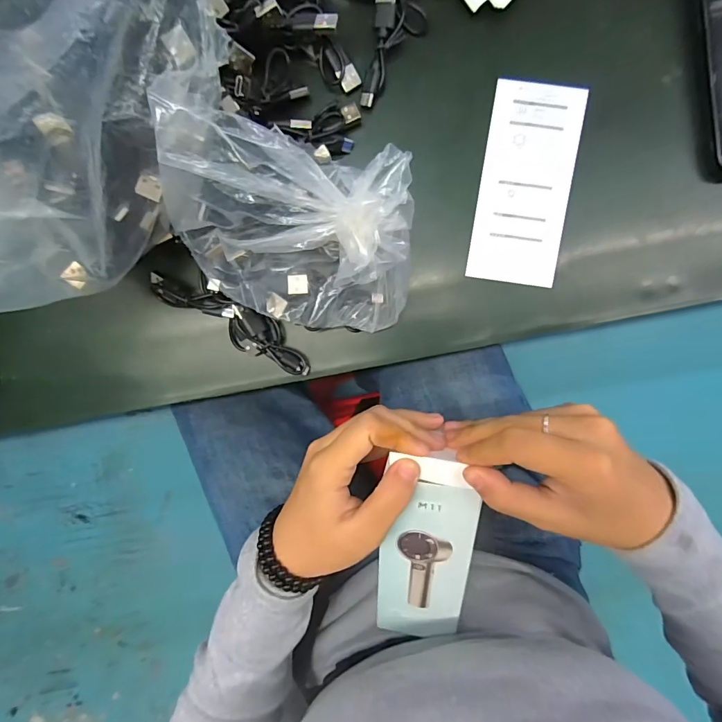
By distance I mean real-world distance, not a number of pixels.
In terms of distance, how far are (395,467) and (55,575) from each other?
1311mm

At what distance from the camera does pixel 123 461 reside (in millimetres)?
1084

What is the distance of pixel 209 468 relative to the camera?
0.491 m

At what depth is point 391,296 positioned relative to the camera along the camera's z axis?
0.843 ft

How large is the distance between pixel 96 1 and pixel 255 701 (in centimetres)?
40.1

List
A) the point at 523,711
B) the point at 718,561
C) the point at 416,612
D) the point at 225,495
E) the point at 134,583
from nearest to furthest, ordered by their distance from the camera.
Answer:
the point at 523,711, the point at 718,561, the point at 416,612, the point at 225,495, the point at 134,583

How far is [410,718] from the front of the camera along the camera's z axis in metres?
0.206

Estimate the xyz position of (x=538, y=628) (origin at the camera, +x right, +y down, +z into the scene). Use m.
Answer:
(0.141, 0.213, 0.330)

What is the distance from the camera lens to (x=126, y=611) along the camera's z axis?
1.133 meters

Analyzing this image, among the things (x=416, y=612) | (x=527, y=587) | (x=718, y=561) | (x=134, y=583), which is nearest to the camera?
(x=718, y=561)

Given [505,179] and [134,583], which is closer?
[505,179]

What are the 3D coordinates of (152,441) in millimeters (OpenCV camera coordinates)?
(-544, 211, 1084)

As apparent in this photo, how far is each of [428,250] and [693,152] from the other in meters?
0.175

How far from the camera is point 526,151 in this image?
25.8 cm

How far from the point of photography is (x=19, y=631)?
1127mm

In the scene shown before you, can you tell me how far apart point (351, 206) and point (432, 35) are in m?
0.144

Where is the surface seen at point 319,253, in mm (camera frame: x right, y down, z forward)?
(-24, -61, 235)

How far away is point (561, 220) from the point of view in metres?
0.260

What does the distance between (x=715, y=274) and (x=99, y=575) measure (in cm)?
142.4

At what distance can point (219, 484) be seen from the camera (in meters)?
0.478

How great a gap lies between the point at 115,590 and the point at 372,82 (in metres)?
1.361

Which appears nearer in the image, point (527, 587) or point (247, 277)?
point (247, 277)

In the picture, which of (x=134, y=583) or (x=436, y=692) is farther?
(x=134, y=583)
